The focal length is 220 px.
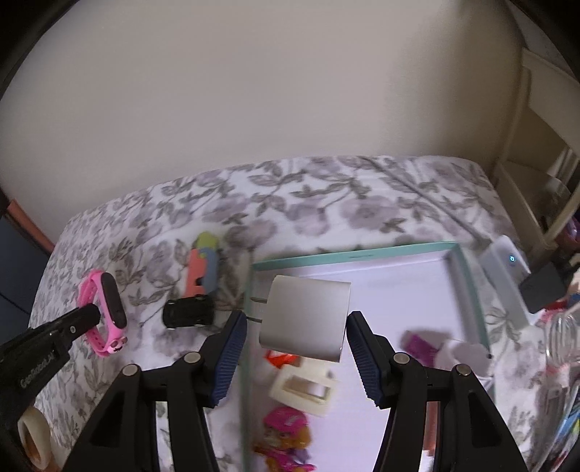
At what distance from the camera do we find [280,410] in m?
0.148

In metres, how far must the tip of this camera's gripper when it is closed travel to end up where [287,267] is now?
0.108

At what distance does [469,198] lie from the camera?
25.8 centimetres

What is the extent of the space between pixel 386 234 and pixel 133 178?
0.565 m

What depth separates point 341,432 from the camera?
0.152 metres

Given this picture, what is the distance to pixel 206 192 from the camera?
361mm

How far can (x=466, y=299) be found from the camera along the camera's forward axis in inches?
7.13

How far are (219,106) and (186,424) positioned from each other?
0.407 meters

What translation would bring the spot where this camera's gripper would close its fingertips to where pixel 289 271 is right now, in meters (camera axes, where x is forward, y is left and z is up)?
(0.108, 0.006, 0.021)

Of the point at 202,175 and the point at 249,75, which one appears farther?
the point at 202,175

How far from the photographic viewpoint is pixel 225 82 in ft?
0.874

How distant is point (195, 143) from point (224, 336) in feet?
1.311

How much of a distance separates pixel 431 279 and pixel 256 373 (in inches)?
8.19

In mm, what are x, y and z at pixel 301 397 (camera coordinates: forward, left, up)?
(153, -6, -112)

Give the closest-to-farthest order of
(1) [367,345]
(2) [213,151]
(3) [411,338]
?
(1) [367,345]
(3) [411,338]
(2) [213,151]

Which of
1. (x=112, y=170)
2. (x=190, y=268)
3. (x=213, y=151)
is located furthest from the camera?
(x=112, y=170)

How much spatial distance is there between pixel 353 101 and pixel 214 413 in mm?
456

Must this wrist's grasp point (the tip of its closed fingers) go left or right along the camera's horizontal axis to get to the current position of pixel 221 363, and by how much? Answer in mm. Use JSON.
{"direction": "left", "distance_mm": 29}

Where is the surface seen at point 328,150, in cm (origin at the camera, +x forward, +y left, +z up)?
(36.0, -6.2, 18.6)

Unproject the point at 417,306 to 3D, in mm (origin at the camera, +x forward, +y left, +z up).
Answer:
(200, -126, -52)

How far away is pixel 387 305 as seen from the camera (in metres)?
0.208

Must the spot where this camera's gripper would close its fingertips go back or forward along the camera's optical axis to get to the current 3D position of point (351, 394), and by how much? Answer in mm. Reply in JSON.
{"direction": "forward", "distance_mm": 41}

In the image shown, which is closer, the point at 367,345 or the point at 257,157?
the point at 367,345

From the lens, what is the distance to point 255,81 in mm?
267

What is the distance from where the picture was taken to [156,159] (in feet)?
1.275

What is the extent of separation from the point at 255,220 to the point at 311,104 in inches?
8.21
